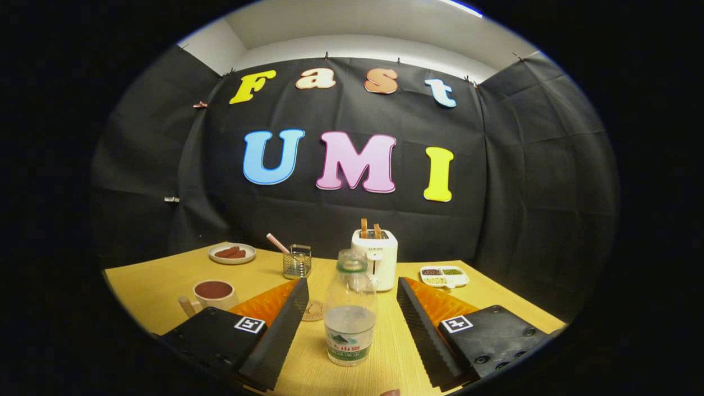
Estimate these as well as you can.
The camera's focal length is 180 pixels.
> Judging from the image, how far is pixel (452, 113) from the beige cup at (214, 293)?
123.0cm.
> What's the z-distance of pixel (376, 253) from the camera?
38.8cm.
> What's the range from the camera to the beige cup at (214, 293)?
20.3cm.
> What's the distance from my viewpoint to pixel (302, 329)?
22.5cm.
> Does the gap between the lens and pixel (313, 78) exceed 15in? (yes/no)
Yes.
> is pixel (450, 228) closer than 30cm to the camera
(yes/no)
No.
